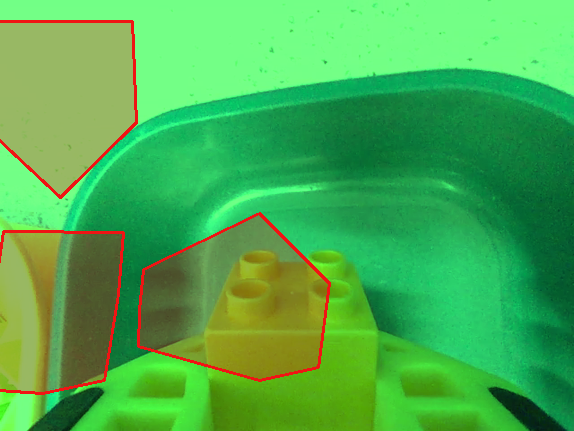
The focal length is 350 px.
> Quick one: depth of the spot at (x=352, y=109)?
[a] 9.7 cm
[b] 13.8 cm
[a]
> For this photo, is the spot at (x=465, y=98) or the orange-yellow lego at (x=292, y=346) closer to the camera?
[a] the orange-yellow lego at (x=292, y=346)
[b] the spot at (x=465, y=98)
[a]
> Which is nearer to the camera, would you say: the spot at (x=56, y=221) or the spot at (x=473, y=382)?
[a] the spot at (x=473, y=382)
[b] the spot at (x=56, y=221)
[a]
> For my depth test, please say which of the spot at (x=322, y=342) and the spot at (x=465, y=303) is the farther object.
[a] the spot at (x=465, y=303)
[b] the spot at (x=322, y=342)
[a]
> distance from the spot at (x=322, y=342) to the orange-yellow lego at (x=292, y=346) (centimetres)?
0.5 cm
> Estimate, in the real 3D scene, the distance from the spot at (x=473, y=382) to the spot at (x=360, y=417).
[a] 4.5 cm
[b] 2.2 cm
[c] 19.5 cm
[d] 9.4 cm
[b]
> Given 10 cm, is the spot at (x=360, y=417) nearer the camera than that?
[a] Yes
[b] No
[a]
